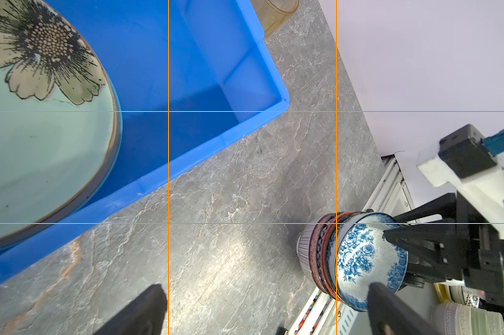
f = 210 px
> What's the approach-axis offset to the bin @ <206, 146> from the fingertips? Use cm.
11.1 cm.
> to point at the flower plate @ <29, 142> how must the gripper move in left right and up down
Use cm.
Left: 18.1 cm / up: 3.9 cm.
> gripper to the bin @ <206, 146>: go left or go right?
Left.
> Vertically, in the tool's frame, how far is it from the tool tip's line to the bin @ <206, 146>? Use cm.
Up: 3.1 cm.
